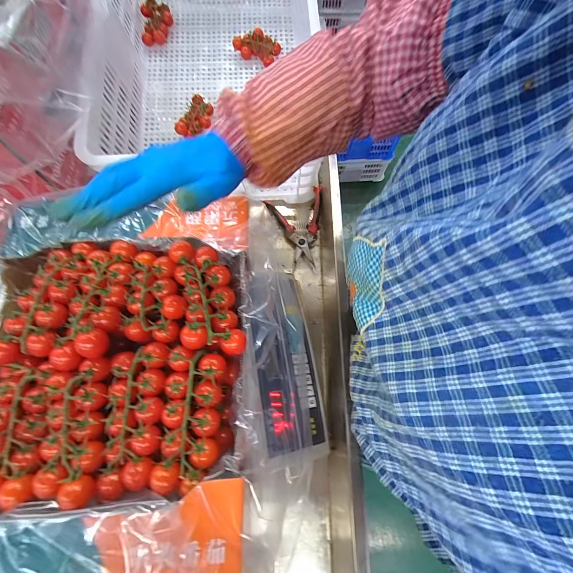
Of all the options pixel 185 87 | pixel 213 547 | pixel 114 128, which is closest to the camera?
pixel 213 547

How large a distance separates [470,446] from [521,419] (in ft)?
0.080

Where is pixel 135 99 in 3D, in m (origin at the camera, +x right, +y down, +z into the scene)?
(-0.333, -0.410, 0.618)

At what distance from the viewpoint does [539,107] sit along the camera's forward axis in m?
0.142

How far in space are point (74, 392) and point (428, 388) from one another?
0.310 m

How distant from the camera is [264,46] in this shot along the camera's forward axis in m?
0.649

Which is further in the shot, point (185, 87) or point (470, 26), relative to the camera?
point (185, 87)

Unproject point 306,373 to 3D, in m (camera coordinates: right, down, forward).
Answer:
(0.030, 0.133, 0.441)

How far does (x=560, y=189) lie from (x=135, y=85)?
79.0 cm

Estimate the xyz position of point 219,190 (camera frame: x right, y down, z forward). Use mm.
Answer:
(-59, -83, 246)

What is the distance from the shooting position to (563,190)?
90 millimetres

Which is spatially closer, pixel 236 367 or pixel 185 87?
pixel 236 367

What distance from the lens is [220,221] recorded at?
355 millimetres

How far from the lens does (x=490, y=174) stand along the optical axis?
0.158 meters

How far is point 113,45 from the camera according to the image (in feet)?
1.776

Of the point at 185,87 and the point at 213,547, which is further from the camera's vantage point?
the point at 185,87

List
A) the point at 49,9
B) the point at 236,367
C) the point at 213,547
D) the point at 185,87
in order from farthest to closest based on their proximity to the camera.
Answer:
1. the point at 185,87
2. the point at 49,9
3. the point at 236,367
4. the point at 213,547

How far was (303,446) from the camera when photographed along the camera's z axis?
0.394 metres

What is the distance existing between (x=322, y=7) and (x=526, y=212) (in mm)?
1982

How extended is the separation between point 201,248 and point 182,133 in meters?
0.416

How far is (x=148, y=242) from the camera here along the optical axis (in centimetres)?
34.6

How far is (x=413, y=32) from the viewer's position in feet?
0.749

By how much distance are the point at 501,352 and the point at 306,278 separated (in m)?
0.430
